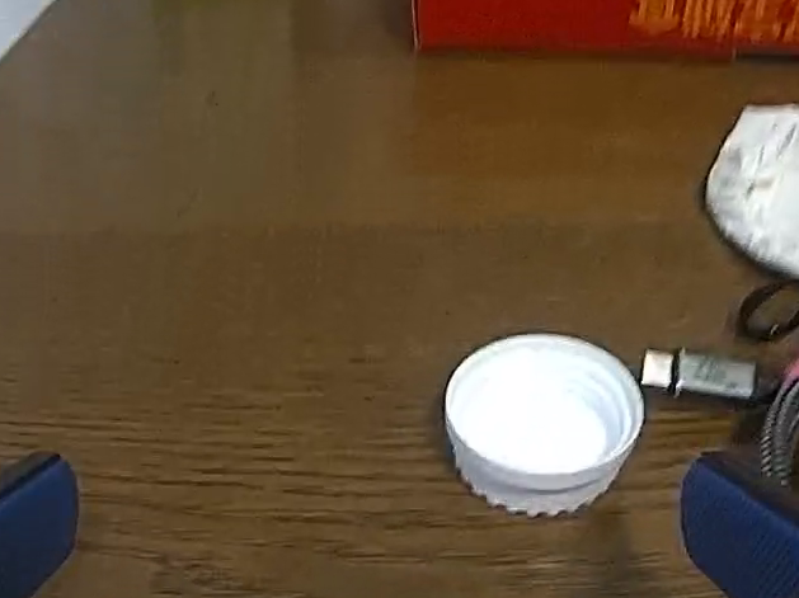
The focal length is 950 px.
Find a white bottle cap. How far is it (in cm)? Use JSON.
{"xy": [545, 425], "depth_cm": 18.6}
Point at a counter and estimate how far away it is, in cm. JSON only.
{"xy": [196, 245], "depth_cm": 27.4}
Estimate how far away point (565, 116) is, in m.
0.330
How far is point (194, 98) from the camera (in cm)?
35.6
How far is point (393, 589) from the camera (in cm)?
17.3
